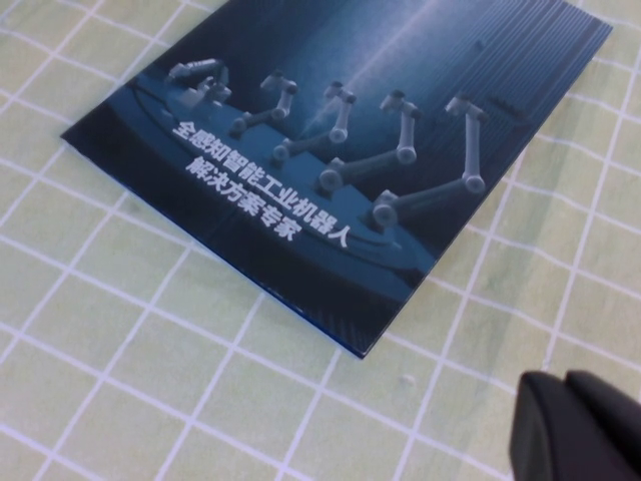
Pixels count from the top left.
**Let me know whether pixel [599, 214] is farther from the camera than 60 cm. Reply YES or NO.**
NO

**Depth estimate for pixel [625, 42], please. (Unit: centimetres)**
about 40.9 cm

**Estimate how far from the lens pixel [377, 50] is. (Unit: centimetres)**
about 39.0 cm

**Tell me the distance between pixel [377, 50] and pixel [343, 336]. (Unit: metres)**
about 0.196 m

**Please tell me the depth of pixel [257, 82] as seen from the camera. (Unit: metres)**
about 0.371 m

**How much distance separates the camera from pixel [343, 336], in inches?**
about 11.9 in

